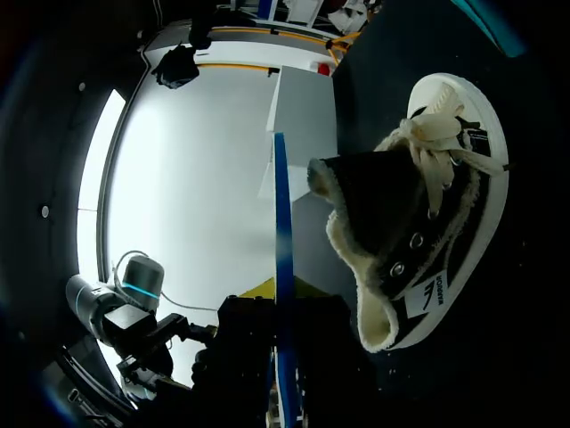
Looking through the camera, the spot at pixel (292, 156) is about 35.6 cm away.
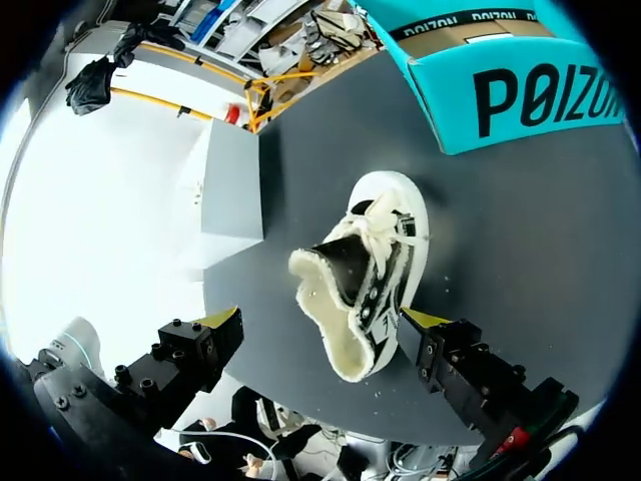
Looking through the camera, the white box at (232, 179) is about 40.9 cm away.
